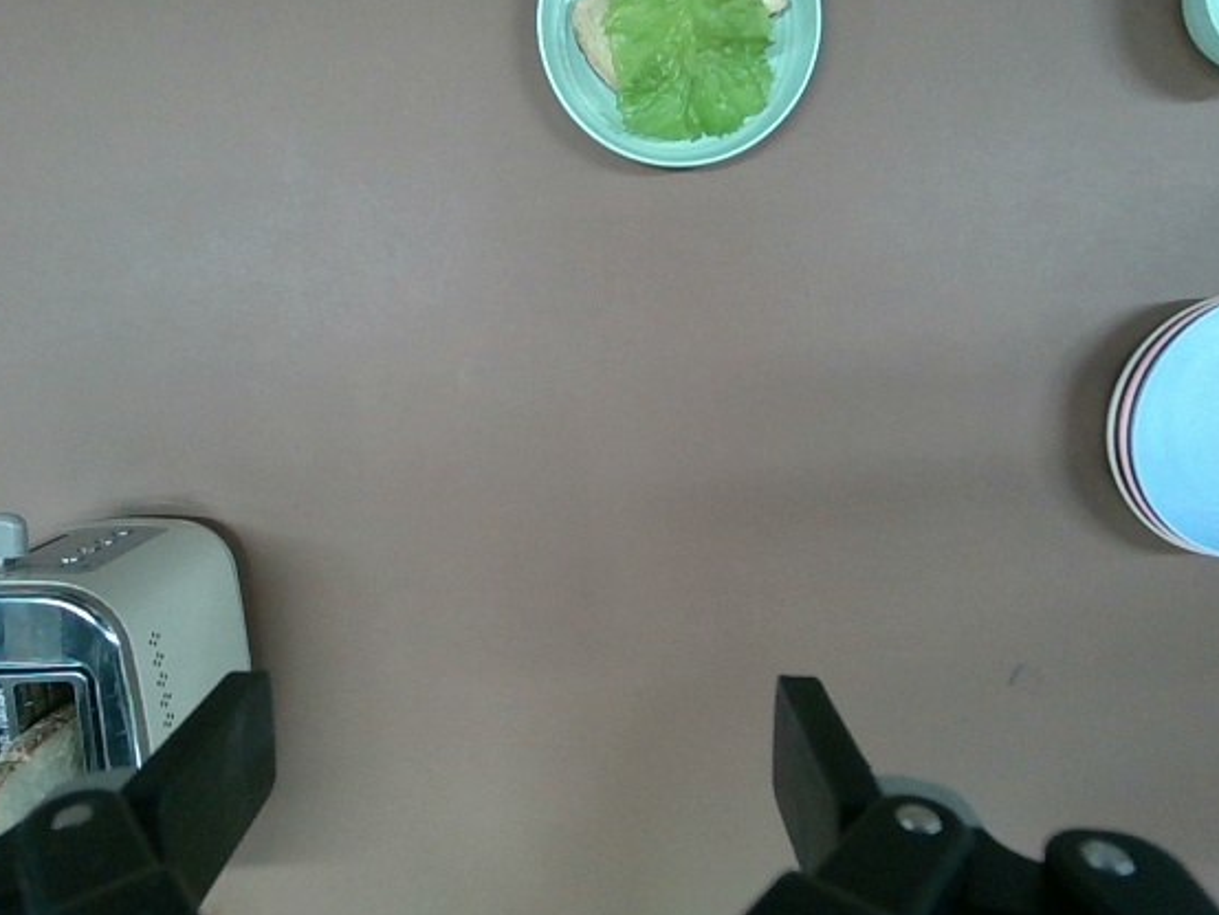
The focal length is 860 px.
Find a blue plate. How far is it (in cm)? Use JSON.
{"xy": [1202, 419], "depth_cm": 62.1}
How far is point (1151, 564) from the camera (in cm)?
66.2
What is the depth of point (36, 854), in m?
0.100
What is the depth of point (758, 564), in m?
0.660
